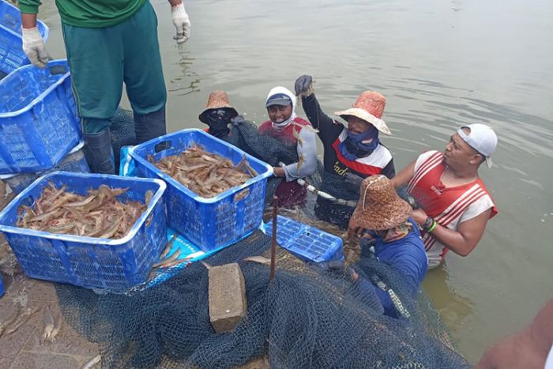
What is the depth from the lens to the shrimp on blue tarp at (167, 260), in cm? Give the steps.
Opposite edges: (153, 267), (180, 249)
True size parallel to the image plane ≈ 29.4 cm
Size in pixels = √((180 − 153)² + (267 − 249)²) = 32 px
Focal length ≈ 380 px
Distance from the camera = focal length × true size / size in pixels = 380 × 29.4 / 32 = 349.1 cm
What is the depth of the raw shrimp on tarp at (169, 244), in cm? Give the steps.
Opposite edges: (174, 232), (162, 258)
True size parallel to the image plane ≈ 27.4 cm
Size in pixels = √((174 − 162)² + (258 − 232)²) = 29 px
Distance from the camera = focal length × true size / size in pixels = 380 × 27.4 / 29 = 359.0 cm
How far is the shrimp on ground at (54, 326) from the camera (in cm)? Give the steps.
Opposite edges: (58, 314), (53, 341)
True size parallel to the image plane ≈ 21.0 cm
Size in pixels = √((58 − 53)² + (341 − 314)²) = 27 px
Distance from the camera = focal length × true size / size in pixels = 380 × 21.0 / 27 = 295.6 cm
